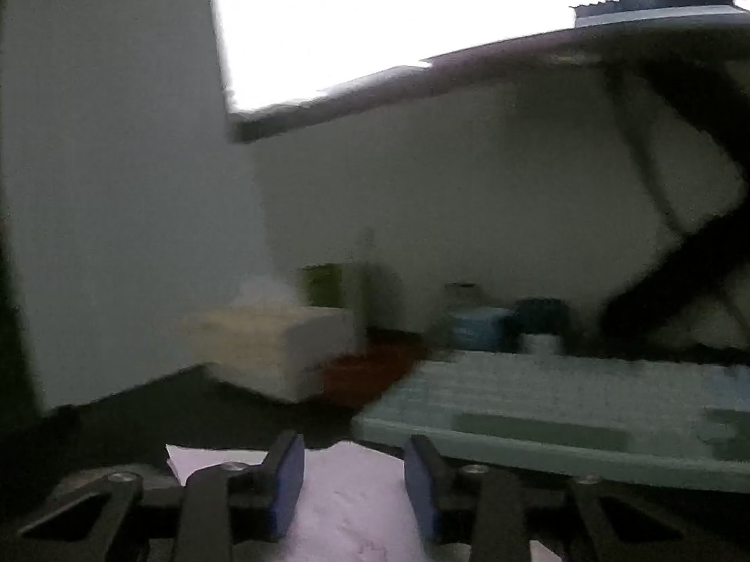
Judged by distance to the camera, the tissue box at (275, 350) versus the keyboard at (703, 427) is farther.
The tissue box at (275, 350) is placed, relative to the keyboard at (703, 427), to the left in this shot.
